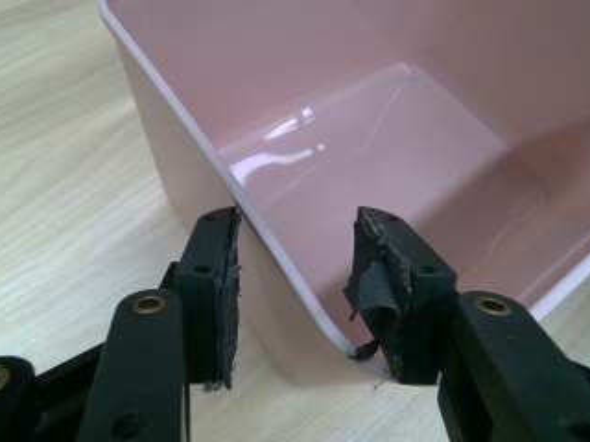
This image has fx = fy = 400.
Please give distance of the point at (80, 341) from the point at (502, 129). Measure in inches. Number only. 11.2
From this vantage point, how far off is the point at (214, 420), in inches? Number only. 7.2
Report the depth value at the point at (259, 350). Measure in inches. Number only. 7.9
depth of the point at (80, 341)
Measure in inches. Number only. 7.5
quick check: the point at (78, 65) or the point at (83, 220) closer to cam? point at (83, 220)
